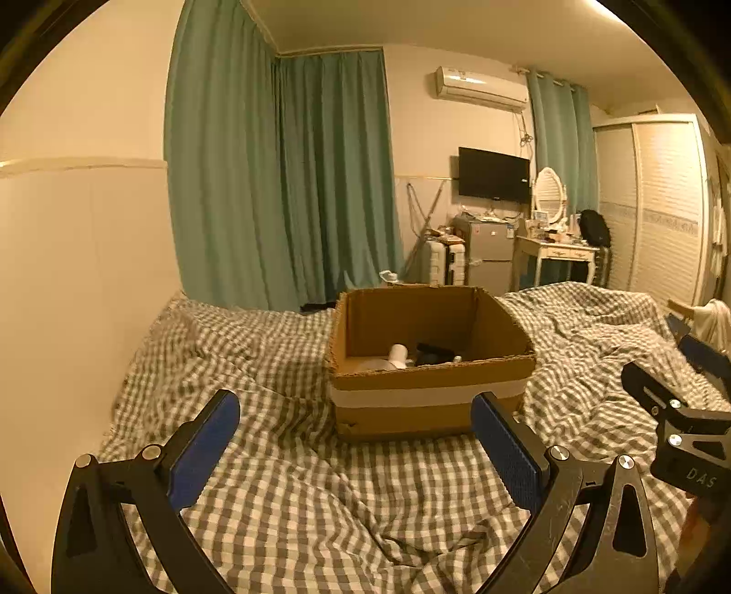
What distance separates the surface at (191, 513) from the surface at (247, 151)? Reply in plain English.
roughly 170.9 cm
Judging from the image, how far is the surface at (232, 168) from the surface at (522, 308)? Reply in plain English.
About 140.5 cm, straight-line.
What's the camera depth reading for the surface at (247, 151)? Reply in plain English.
136.7 cm.
Pick the nearer of the surface at (522, 308) and the surface at (379, 422). Reply in plain English.
The surface at (379, 422) sits closer.
Depth-wise, which is further back, the surface at (191, 513) or the surface at (474, 261)? Reply in plain English.
That would be the surface at (474, 261).
What distance is the surface at (202, 282) from the camera at? Reply in plain English.
Roughly 104.2 cm.
depth from camera for the surface at (232, 168)
Reply in plain English.
Around 119.9 cm.
What's the 3D distance the surface at (202, 282) to the surface at (474, 261)? Reply in plain English.
I'd say 180.8 cm.
